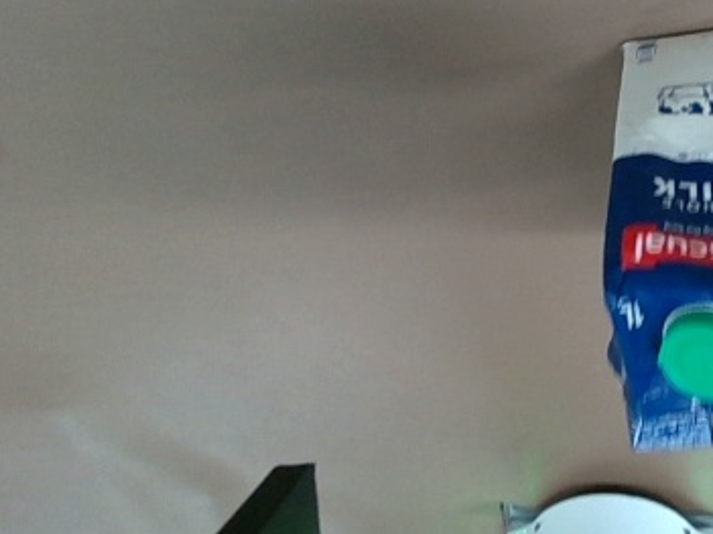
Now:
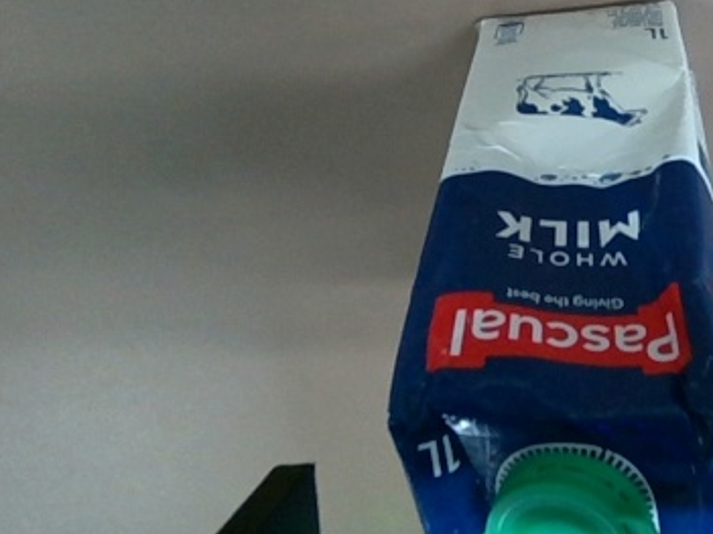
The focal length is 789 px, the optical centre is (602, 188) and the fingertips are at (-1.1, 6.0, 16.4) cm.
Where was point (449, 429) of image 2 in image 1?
[637, 301]
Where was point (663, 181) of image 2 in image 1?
out of view
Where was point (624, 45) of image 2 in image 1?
out of view
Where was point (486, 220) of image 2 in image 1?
[646, 183]
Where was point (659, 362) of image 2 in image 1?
out of view
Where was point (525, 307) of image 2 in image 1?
[675, 233]
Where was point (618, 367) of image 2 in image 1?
out of view
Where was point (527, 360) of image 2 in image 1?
[679, 264]
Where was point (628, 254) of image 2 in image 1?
out of view
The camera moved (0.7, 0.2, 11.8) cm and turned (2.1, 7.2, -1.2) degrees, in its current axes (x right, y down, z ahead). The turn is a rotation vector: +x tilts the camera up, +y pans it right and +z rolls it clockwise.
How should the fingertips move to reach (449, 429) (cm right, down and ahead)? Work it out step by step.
In image 1: (637, 301)
Lens distortion: small
With the camera's turn undone = (637, 301) rotated by (-2.1, -7.2, 1.2) degrees = (535, 331)
Shift in y = 331 - 429 = -98 px
Pixels from centre = 331 - 188 = 143 px
Depth = (focal length * move down - pixels from centre * move ahead) / shift = (789 * 0.2 - 143 * 11.8) / (-98) = (157.8 - 1687.4) / (-98) = -1529.6 / (-98) = 15.6 cm
Right of the camera = (x - centre x) * depth / focal length = (449 - 602) * 15.6 / 789 = -3.0 cm
Down from the camera = (y - centre y) * depth / focal length = (429 - 188) * 15.6 / 789 = 4.8 cm
From the fingertips = (right, down, depth) - fingertips = (-3.0, 4.8, 15.6) - (-1.1, 6.0, 16.4) = (-1.9, -1.2, -0.8) cm
Between the fingers? maybe
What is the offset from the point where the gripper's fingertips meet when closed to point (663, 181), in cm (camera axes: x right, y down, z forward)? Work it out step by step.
In image 1: out of view, so can't triangulate
Depth by eye ~ 19.9 cm
Right of the camera = (x - centre x) * depth / focal length = (663 - 602) * 19.9 / 789 = 1.5 cm
Down from the camera = (y - centre y) * depth / focal length = (181 - 188) * 19.9 / 789 = -0.2 cm
From the fingertips = (right, down, depth) - fingertips = (1.5, -0.2, 19.9) - (-1.1, 6.0, 16.4) = (2.6, -6.2, 3.5) cm
Between the fingers? no
